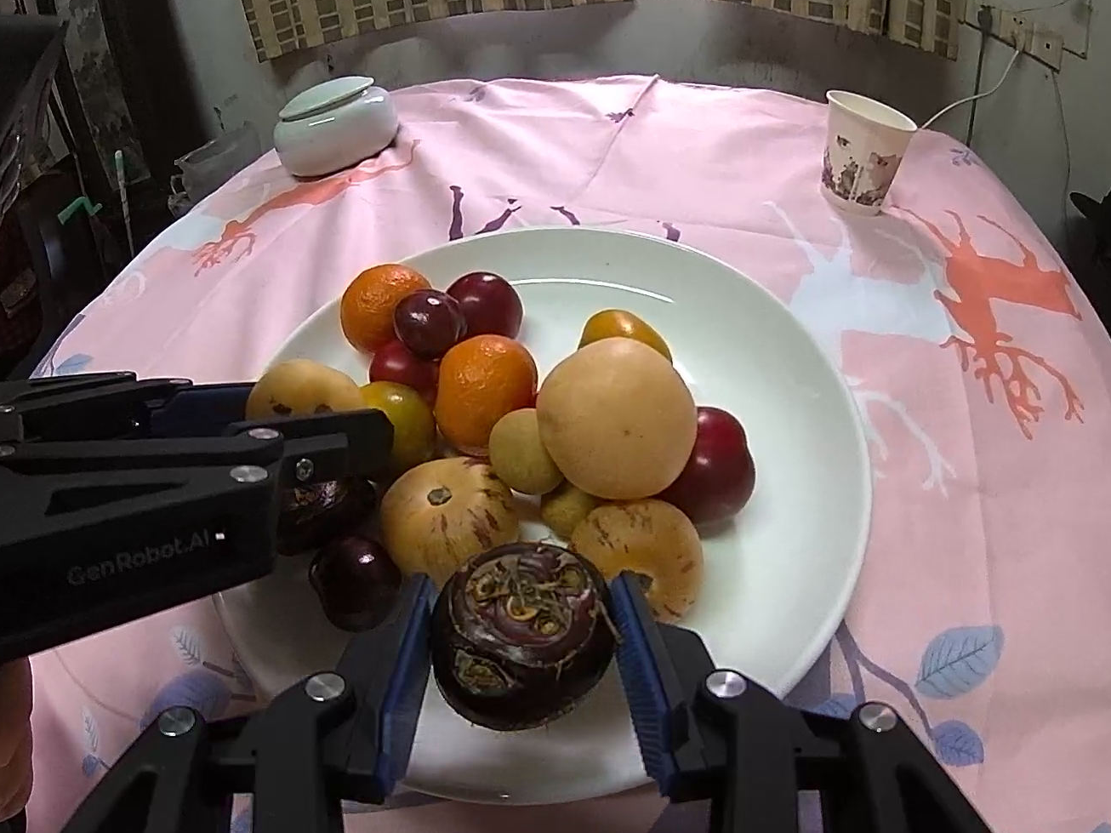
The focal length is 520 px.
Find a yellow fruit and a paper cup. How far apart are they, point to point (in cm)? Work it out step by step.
Yellow fruit: pixel (612, 322), depth ≈ 19.8 cm
Paper cup: pixel (867, 134), depth ≈ 25.2 cm
Offset across the image ≈ 26.2 cm
Depth offset = 25.2 − 19.8 = 5.4 cm
Distance = √(offset across the image² + depth offset²) = √(26.2² + 5.4²) = 26.8 cm
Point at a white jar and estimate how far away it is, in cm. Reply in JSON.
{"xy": [338, 123], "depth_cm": 42.4}
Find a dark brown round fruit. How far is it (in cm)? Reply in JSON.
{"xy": [522, 634], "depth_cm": 10.0}
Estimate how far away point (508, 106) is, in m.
0.497
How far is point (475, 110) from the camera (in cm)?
49.0
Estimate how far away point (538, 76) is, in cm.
92.4
